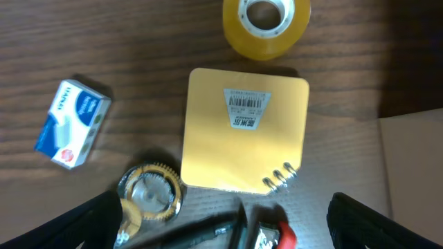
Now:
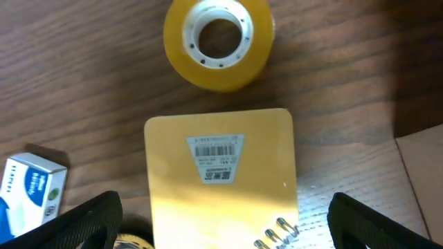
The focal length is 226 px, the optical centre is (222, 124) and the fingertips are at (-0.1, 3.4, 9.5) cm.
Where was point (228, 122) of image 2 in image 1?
[260, 82]
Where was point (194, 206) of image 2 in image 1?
[221, 143]
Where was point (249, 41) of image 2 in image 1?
[288, 23]
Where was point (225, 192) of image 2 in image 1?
[247, 136]
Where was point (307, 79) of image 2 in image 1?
[322, 62]
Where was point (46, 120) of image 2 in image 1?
[98, 56]
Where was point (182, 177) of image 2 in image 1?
[215, 119]
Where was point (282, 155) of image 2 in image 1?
[297, 116]
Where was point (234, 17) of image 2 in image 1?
[279, 1]
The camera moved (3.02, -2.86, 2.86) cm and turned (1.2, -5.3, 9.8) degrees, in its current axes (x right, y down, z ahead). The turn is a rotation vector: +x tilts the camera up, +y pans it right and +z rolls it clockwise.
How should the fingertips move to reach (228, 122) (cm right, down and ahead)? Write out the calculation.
Same point in image 1: (260, 82)
Lens distortion: small
With the camera's turn undone = (260, 82) rotated by (-1.2, 5.3, -9.8) degrees = (274, 78)
Disparity in x = 274 - 228 = 46 px
Pixels from centre = 274 - 222 = 52 px
Depth = (focal length * move right - pixels from centre * move ahead) / disparity = (226 * 3.02 - 52 * 2.86) / 46 = (682.52 - 148.72) / 46 = 533.8 / 46 = 11.6 cm
Right of the camera = (x - centre x) * depth / focal length = (228 - 222) * 11.6 / 226 = 0.3 cm
Down from the camera = (y - centre y) * depth / focal length = (122 - 124) * 11.6 / 226 = -0.1 cm
Offset = (right, down, depth) - fingertips = (0.3, -0.1, 11.6) - (-0.1, 3.4, 9.5) = (0.4, -3.5, 2.1) cm
Between the fingers? no
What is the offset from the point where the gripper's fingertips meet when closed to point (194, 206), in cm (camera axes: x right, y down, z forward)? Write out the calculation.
Same point in image 1: (221, 143)
Lens distortion: small
With the camera's turn undone = (221, 143) rotated by (-1.2, 5.3, -9.8) degrees = (246, 146)
Disparity in y = 146 - 206 = -60 px
Pixels from centre = 146 - 124 = 22 px
Depth = (focal length * move down - pixels from centre * move ahead) / disparity = (226 * (-2.86) - 22 * 2.86) / (-60) = (-646.36 - 62.92) / (-60) = -709.28 / (-60) = 11.8 cm
Right of the camera = (x - centre x) * depth / focal length = (194 - 222) * 11.8 / 226 = -1.5 cm
Down from the camera = (y - centre y) * depth / focal length = (206 - 124) * 11.8 / 226 = 4.3 cm
Offset = (right, down, depth) - fingertips = (-1.5, 4.3, 11.8) - (-0.1, 3.4, 9.5) = (-1.4, 0.9, 2.3) cm
Between the fingers? no
